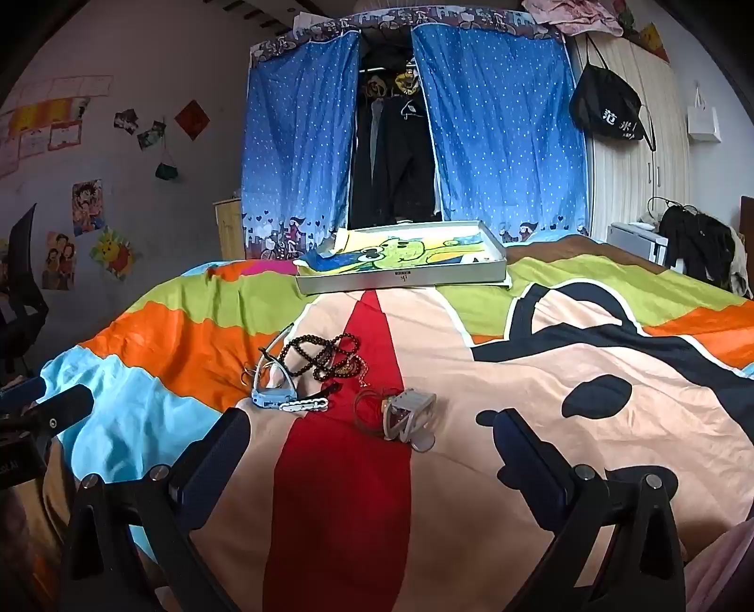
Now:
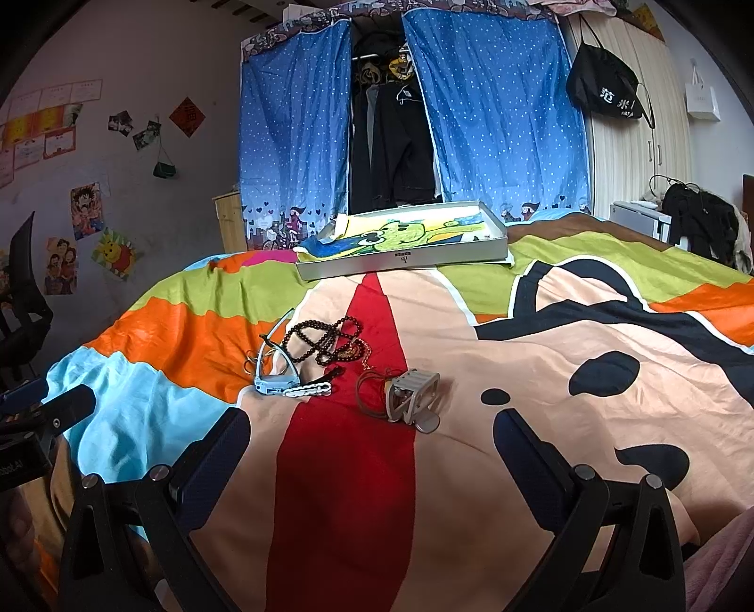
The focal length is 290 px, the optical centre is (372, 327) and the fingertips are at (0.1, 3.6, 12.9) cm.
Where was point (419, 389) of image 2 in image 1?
[416, 409]
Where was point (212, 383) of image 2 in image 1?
[209, 393]
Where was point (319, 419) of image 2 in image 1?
[316, 435]
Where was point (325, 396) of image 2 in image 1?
[322, 412]
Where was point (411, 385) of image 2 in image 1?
[408, 405]
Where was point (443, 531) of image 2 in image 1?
[437, 547]
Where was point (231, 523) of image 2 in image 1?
[229, 534]
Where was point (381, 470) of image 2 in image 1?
[377, 487]
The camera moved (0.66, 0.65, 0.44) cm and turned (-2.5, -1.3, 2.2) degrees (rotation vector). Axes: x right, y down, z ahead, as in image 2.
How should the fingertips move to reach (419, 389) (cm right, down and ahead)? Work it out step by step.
Same point in image 1: (416, 409)
Lens distortion: small
Without the rotation = (416, 409) rotated by (2.5, 1.3, -2.2) degrees = (425, 394)
Disparity in x = 425 - 419 = 6 px, too small to triangulate
Depth ≈ 25.1 cm
Right of the camera ≈ 4.2 cm
Down from the camera ≈ 5.5 cm
Offset = (right, down, depth) - fingertips = (4.2, 5.5, 25.1) - (0.1, 3.6, 12.9) = (4.1, 1.9, 12.2) cm
Between the fingers? no
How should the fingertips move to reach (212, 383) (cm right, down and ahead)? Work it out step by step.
Same point in image 1: (209, 393)
Lens distortion: too large to triangulate
Depth ≈ 30.9 cm
Right of the camera ≈ -19.4 cm
Down from the camera ≈ 6.8 cm
Offset = (right, down, depth) - fingertips = (-19.4, 6.8, 30.9) - (0.1, 3.6, 12.9) = (-19.5, 3.2, 18.0) cm
Between the fingers? no
